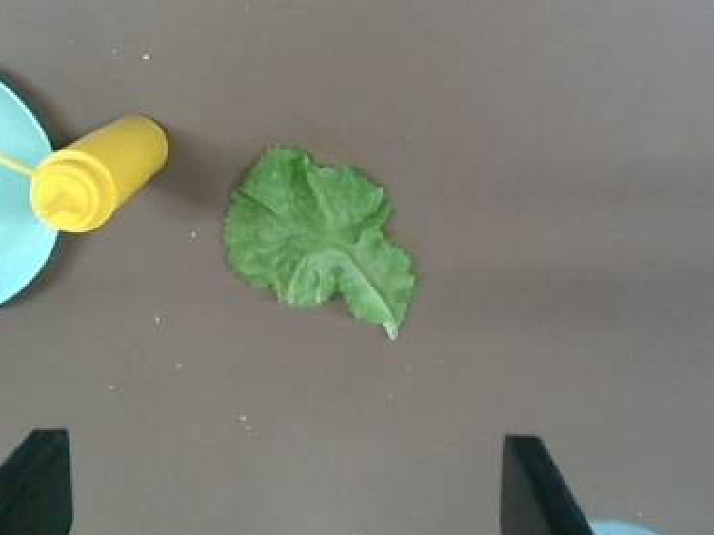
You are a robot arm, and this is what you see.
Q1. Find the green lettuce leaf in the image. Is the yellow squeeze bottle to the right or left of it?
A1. Left.

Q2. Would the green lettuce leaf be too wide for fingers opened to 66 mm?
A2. Yes.

